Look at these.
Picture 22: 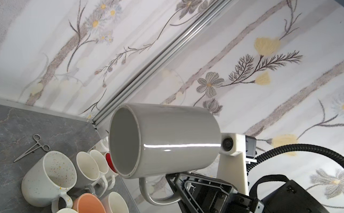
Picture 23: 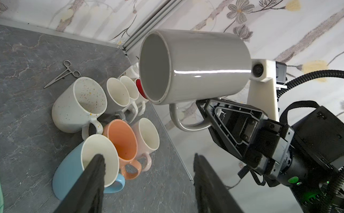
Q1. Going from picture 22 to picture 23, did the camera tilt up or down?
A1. down

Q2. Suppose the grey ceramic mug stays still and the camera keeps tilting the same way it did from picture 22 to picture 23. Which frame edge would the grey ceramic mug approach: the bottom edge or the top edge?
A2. the top edge

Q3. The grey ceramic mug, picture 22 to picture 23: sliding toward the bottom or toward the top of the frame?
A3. toward the top

